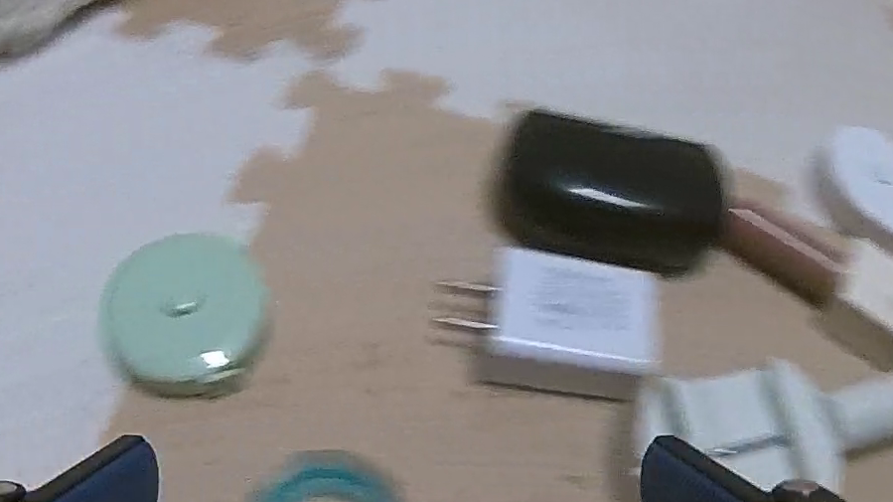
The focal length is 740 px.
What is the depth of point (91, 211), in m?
0.238
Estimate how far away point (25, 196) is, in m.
0.240
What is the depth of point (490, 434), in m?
0.205
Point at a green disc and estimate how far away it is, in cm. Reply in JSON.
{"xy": [184, 314], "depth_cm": 20.6}
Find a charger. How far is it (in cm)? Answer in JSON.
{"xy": [564, 323], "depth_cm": 20.0}
